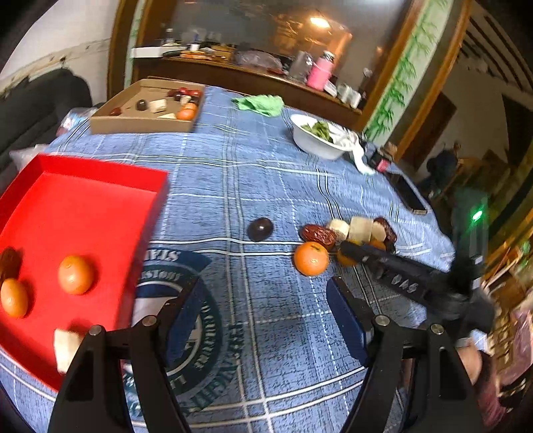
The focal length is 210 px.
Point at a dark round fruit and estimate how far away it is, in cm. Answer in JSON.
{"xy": [260, 229], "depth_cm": 21.1}
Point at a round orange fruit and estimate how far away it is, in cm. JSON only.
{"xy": [311, 259], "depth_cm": 19.4}
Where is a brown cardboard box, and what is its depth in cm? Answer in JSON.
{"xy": [150, 89], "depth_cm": 42.7}
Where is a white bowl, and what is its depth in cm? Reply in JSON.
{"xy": [308, 142], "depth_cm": 38.0}
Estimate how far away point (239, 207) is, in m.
0.246
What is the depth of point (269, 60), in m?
0.799
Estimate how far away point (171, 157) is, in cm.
27.3
